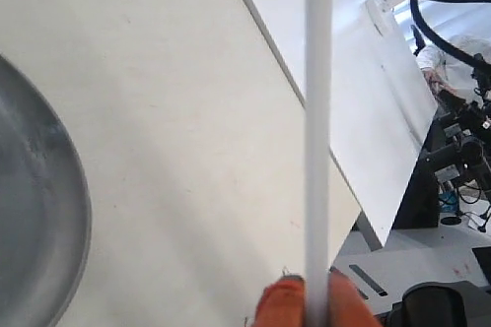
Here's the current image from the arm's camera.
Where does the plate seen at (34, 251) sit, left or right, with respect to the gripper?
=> left
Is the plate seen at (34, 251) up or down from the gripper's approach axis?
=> down
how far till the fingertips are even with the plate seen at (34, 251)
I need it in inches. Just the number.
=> 7.0
